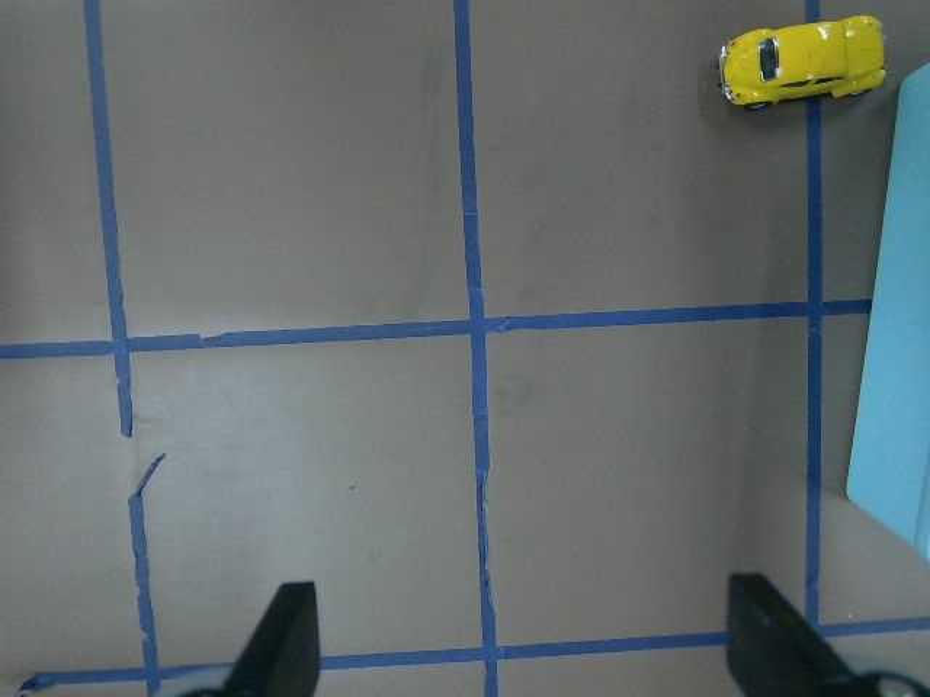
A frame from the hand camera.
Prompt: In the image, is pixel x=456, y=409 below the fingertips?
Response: no

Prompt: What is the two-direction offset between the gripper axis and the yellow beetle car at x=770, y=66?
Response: 179 mm right, 212 mm up

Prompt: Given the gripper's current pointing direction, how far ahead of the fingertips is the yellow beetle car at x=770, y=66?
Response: about 284 mm

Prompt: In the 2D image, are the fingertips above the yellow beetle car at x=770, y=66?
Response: no

